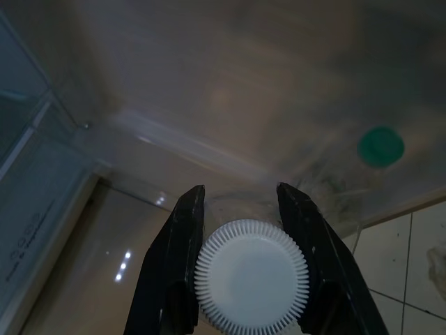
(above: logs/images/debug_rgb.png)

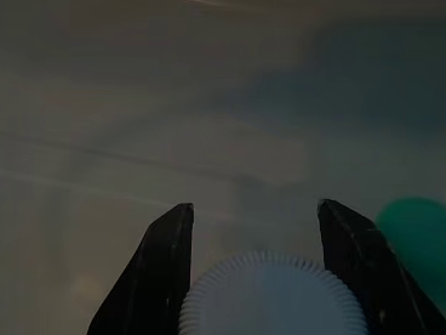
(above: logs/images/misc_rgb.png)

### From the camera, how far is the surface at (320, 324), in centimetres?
7.3cm

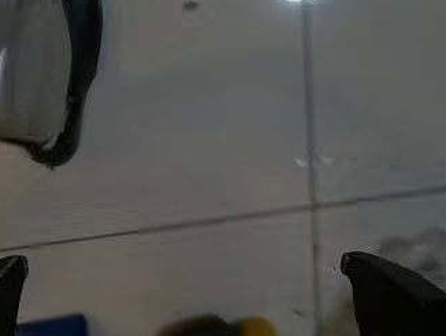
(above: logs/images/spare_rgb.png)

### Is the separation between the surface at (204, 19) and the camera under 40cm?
nope

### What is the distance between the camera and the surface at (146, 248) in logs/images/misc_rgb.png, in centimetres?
8.3cm

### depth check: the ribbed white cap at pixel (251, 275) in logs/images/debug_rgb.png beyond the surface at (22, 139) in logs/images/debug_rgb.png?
nope

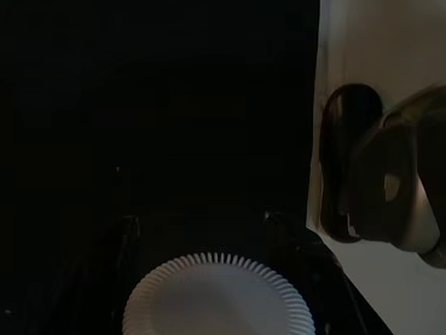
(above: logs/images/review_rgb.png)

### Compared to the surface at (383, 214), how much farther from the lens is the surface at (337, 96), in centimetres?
31.2cm

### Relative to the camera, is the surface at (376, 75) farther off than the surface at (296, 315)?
yep

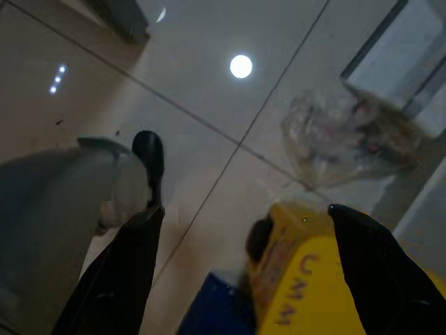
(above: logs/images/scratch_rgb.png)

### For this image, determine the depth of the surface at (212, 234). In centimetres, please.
64.4cm

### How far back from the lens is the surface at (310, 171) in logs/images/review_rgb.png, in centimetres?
59.8cm

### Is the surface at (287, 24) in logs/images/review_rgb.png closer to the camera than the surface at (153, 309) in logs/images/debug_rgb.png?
nope

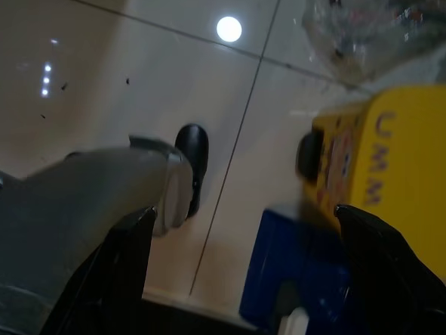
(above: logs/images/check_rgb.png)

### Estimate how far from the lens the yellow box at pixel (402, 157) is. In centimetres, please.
37.5cm

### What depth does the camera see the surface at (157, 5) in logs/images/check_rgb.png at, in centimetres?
60.3cm

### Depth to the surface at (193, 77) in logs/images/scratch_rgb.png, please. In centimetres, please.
60.9cm

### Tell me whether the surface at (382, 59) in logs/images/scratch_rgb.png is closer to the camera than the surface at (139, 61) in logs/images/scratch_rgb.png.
yep

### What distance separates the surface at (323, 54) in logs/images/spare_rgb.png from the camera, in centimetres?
59.1cm

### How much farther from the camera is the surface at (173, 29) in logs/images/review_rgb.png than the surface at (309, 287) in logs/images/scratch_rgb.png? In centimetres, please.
18.1cm

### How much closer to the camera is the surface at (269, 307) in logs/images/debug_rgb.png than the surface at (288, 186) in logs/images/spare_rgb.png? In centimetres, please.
55.5cm

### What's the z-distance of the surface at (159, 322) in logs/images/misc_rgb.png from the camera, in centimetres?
7.4cm

